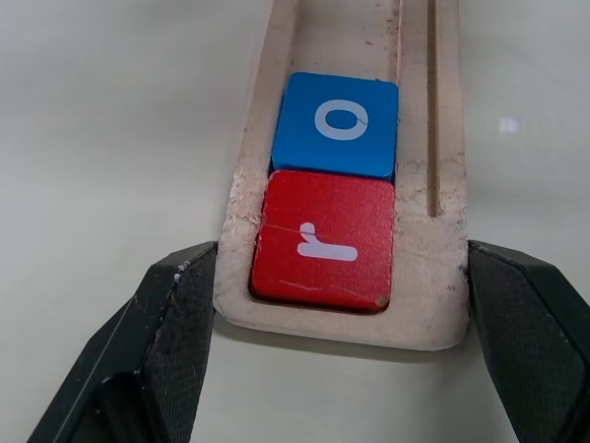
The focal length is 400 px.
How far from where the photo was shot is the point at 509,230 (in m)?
0.103

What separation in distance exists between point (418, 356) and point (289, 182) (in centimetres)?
5.1

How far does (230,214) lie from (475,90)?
0.084m

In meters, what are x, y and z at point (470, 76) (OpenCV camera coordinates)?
(0.055, -0.046, 0.124)

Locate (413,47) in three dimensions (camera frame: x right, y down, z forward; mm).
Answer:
(37, -54, 123)

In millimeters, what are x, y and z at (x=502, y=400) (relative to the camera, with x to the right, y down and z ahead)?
(43, 37, 80)

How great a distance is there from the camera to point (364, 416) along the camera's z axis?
0.087 m

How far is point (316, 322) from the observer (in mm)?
91

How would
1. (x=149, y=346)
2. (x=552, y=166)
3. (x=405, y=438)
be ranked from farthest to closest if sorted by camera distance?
1. (x=552, y=166)
2. (x=405, y=438)
3. (x=149, y=346)

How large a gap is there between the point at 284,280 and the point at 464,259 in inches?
1.76

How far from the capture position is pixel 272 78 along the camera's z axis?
0.118 metres

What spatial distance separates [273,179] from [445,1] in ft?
0.300

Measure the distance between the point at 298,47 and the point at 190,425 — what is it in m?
0.108

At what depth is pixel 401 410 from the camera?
0.087 m

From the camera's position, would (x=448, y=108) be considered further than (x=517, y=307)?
Yes

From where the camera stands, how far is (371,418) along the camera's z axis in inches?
3.41

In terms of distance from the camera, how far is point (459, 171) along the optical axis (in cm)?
10.7

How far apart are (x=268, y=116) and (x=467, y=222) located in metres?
0.061

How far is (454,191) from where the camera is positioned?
0.104m

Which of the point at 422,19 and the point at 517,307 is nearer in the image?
the point at 517,307

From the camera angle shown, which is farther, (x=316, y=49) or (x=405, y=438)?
(x=316, y=49)

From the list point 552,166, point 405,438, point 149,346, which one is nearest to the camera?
point 149,346

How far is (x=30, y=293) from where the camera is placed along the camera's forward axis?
0.097 meters
